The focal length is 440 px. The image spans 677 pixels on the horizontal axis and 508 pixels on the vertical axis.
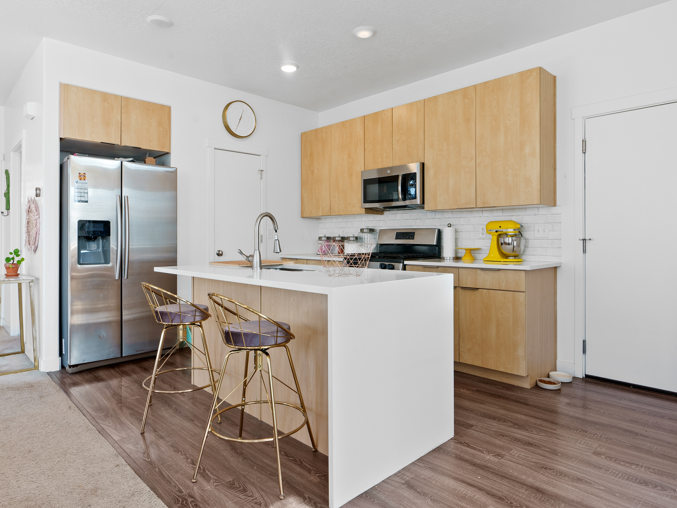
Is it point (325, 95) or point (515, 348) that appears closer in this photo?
point (515, 348)

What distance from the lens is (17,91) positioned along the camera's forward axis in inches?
171

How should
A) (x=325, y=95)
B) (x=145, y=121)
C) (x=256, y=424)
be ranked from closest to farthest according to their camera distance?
(x=256, y=424)
(x=145, y=121)
(x=325, y=95)

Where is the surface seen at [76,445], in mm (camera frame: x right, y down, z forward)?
(-1380, 1007, 2248)

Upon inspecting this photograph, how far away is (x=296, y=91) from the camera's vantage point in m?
4.82

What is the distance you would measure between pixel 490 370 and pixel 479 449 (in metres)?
1.32

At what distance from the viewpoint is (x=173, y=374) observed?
3.48 m

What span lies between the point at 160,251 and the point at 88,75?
1.61 meters

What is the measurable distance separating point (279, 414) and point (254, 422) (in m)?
0.26

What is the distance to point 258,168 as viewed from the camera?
499cm

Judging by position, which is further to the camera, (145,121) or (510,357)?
(145,121)

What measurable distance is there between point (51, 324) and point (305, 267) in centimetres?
225

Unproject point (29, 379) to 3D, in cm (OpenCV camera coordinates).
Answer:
(-240, 98, 330)

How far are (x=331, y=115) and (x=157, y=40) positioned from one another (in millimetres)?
2433

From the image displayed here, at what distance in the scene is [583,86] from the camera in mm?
3429

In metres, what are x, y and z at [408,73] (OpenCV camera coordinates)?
(0.69, -1.78, 4.32)

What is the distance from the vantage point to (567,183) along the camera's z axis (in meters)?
3.52

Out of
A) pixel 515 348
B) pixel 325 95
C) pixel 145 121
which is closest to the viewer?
pixel 515 348

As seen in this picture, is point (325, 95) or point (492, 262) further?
point (325, 95)

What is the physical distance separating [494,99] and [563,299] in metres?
1.70

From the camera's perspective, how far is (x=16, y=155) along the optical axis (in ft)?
14.9

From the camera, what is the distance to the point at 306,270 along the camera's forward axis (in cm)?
276

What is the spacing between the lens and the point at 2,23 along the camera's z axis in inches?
127
